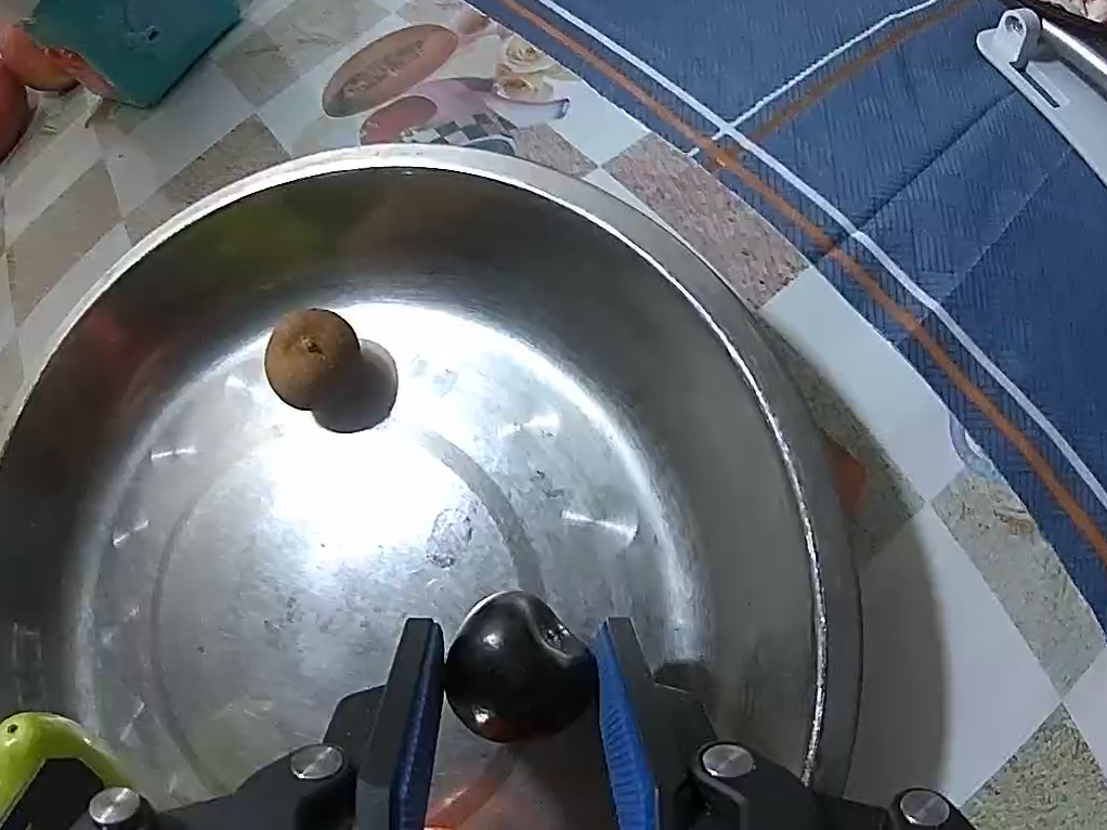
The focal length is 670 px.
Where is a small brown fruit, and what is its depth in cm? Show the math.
Position in the image: (312, 346)
Edges: (271, 387), (346, 321)
Size in the image = sqrt((346 - 271)^2 + (387 - 321)^2) = 100 px
Real size ≈ 2.4 cm
Depth = focal length * real size / size in the image = 670 * 2.4 / 100 = 16.1 cm
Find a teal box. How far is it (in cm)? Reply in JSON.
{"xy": [138, 3], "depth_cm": 19.1}
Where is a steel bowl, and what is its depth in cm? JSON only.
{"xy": [198, 561], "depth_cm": 16.8}
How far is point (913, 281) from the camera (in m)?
0.142
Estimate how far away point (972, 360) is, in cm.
13.4
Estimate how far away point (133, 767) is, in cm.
15.7
